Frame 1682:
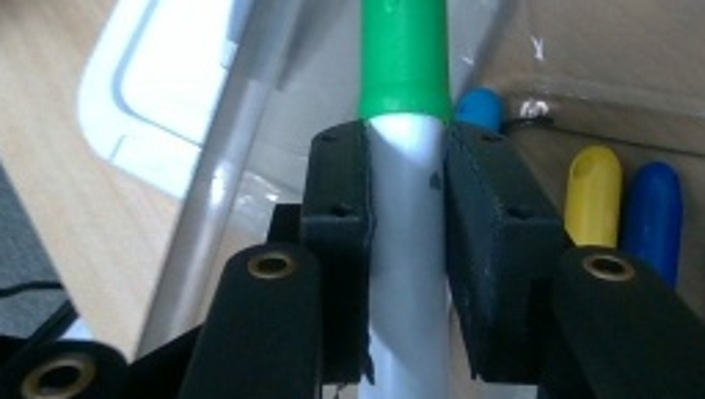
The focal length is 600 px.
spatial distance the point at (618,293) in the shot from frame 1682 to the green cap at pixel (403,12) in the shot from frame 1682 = 64 mm
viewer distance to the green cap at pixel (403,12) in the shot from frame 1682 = 109 mm
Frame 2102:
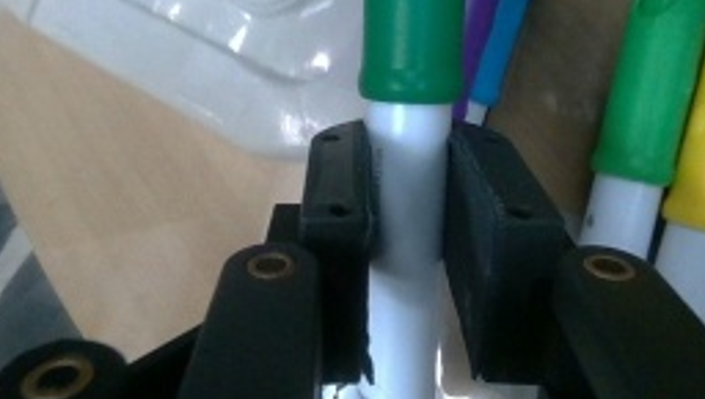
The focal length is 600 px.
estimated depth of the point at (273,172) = 184 mm
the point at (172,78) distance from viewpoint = 189 mm
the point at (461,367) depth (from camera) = 169 mm
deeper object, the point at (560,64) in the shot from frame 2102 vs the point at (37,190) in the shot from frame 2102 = the point at (37,190) in the shot from frame 2102
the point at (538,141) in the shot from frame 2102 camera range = 157 mm
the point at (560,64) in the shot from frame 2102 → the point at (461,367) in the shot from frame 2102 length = 86 mm
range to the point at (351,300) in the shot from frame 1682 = 81 mm
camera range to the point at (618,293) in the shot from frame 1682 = 69 mm
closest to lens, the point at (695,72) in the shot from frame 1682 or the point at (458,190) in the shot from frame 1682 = the point at (458,190) in the shot from frame 1682
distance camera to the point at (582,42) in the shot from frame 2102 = 151 mm
